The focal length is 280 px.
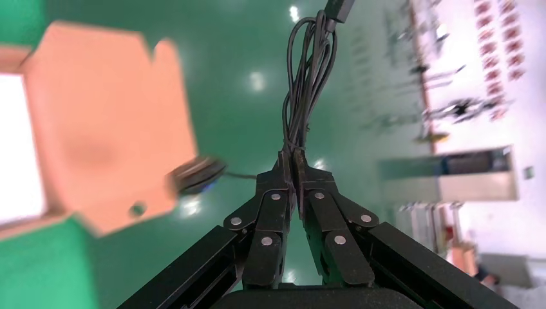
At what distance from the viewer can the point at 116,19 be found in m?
0.51

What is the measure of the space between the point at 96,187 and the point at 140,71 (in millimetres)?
214

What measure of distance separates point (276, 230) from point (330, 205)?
2.5 centimetres

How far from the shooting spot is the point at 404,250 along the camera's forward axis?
8.6 centimetres

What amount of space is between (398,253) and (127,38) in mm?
556

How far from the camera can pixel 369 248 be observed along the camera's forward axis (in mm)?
97

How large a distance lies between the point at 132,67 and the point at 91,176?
0.655 ft

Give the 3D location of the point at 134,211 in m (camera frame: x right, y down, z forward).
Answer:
(-0.233, 0.090, 0.465)

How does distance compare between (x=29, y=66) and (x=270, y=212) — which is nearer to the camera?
(x=270, y=212)

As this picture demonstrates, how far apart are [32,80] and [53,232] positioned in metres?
0.22

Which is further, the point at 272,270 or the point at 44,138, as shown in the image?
the point at 44,138

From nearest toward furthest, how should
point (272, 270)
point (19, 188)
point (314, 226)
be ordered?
point (272, 270) < point (314, 226) < point (19, 188)

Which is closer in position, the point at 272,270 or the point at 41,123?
the point at 272,270

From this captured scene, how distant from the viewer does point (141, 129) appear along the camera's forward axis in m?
0.49

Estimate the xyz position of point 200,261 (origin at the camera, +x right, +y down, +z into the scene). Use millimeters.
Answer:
(-22, 31, 83)

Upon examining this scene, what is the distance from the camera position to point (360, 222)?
10.0cm

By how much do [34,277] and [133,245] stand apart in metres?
0.14

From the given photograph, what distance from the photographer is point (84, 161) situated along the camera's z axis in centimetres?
41.6

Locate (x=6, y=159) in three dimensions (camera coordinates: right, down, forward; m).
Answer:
(-0.367, 0.002, 0.381)

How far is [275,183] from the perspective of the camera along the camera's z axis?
13.0 cm

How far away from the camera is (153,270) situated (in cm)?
52.9

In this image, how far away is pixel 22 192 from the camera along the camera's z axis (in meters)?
0.39

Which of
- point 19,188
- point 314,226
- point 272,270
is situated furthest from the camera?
point 19,188
